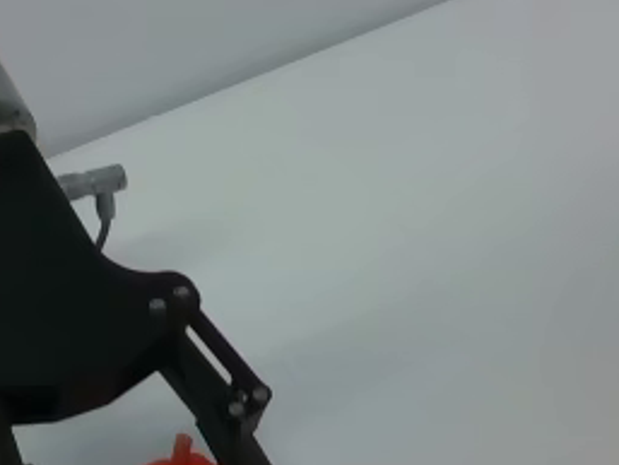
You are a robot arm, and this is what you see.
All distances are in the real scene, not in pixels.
Distance from the spot at (18, 49) to the spot at (403, 345)? Round it. Tell me briefly.
It comes to 16 in.
The spot at (612, 39) or the spot at (526, 251): which one is nearer the camera? Tell me briefly.
The spot at (526, 251) is nearer.
When you look at this photo, can you tell me which of the two, the spot at (417, 321) or the spot at (302, 80), is positioned farther away from the camera that took it? Tell me briefly.
The spot at (302, 80) is farther.
Does the camera see the spot at (18, 49) at a greater distance than the spot at (403, 345)?
Yes.
Say the depth of the spot at (475, 312). Round it. Tell me briefly.
Roughly 24 in from the viewpoint.
